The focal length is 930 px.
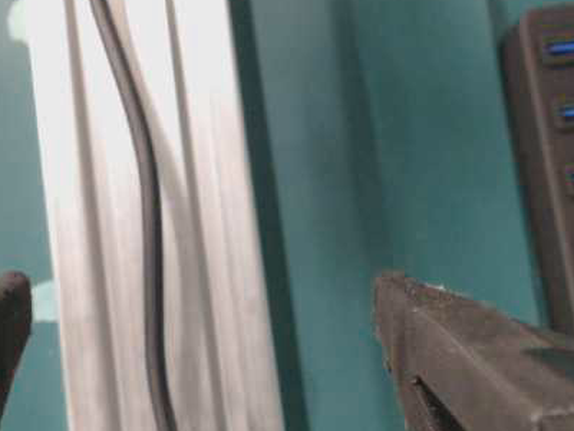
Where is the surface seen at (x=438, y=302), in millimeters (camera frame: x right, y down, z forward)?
(21, 12, 130)

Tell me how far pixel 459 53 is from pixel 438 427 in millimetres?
204

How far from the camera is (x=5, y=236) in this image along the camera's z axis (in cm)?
28.7

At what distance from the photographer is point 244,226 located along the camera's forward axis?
26.9 centimetres

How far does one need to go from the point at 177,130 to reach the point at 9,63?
0.067 m

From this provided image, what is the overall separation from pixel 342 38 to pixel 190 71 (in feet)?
0.192

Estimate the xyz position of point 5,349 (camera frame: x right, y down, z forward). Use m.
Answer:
(-0.043, 0.020, 0.138)

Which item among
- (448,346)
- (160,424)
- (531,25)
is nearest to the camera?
(448,346)

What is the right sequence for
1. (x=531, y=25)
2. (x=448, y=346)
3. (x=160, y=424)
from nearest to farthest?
(x=448, y=346) → (x=160, y=424) → (x=531, y=25)

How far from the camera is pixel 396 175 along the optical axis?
0.998 feet

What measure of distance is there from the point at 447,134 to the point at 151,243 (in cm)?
10.6

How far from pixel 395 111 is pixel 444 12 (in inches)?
1.50

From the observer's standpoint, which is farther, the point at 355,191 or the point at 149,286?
the point at 355,191

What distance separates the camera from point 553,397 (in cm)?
9.1

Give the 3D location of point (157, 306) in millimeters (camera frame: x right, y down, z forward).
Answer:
(-36, 26, 260)

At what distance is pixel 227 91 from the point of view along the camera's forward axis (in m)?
0.278

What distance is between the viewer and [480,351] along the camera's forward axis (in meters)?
0.107

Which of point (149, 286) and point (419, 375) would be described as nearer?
point (419, 375)

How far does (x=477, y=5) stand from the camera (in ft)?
1.046

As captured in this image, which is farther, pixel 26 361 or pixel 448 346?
pixel 26 361

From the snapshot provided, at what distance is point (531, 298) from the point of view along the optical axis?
0.300m

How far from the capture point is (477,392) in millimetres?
103

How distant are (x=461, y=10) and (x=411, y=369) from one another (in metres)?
0.207
